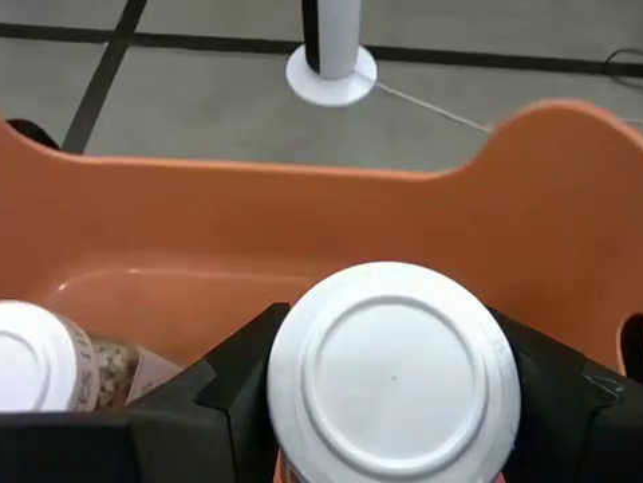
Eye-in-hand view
### Please determine how far apart the white-capped jar seen at (393, 373) and the point at (604, 283) are. I need it in centimeters. Round it.
11 cm.

### Please determine how far apart the point at (43, 298) and the point at (295, 54) are. I need it in centimeters. Round it.
138 cm.

### Please determine how far apart the point at (220, 269) and the point at (375, 431) are. I need it in centimeters. Round it.
17 cm.

### Please determine how far apart the point at (36, 247) and the point at (145, 168) are. I need it in centimeters. Round it.
8 cm.

### Which one is deeper in the image, the white-capped jar seen at (393, 373) or the point at (145, 168)?
The point at (145, 168).

